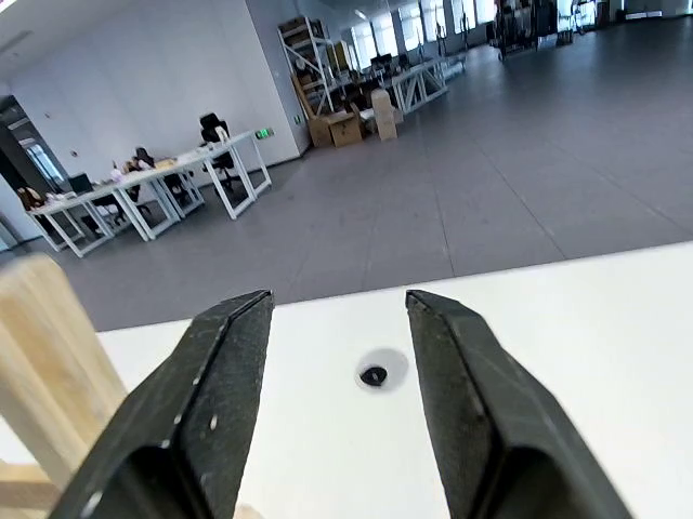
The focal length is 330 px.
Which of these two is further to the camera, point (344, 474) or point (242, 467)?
point (344, 474)

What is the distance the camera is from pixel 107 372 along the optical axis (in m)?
0.14

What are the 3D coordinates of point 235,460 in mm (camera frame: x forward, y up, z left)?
(69, -37, 22)

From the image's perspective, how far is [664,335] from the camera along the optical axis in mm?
276

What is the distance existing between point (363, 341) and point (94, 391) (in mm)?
275

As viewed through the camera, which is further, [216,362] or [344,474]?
[344,474]

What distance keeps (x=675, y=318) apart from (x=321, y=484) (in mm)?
336

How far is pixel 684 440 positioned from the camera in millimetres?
211

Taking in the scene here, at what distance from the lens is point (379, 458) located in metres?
0.27

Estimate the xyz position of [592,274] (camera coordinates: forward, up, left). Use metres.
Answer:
(0.356, 0.007, -0.271)

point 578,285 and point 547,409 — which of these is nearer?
point 547,409

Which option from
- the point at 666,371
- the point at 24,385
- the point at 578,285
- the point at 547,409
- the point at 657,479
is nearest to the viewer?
the point at 547,409

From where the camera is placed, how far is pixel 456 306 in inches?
3.09

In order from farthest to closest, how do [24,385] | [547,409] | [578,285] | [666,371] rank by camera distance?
1. [578,285]
2. [666,371]
3. [24,385]
4. [547,409]

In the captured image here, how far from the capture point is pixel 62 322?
0.13 m

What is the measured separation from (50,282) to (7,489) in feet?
0.52

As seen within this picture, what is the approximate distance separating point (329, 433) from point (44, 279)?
0.24 metres

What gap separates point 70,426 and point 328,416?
217 millimetres

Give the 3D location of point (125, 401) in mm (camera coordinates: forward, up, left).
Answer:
(57, -21, 37)

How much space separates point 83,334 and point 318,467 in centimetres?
21.0

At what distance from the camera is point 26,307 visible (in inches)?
4.64

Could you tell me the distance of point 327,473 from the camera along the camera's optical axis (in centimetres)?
26.8

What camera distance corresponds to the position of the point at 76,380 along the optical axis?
13.1 cm
